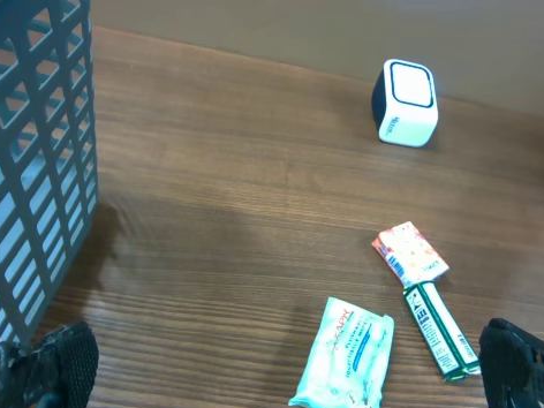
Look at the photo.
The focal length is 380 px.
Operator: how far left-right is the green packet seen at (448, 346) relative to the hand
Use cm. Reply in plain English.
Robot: Should be 15.4 centimetres right.
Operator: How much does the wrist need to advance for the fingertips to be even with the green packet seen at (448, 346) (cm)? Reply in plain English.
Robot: 19.6 centimetres ahead.
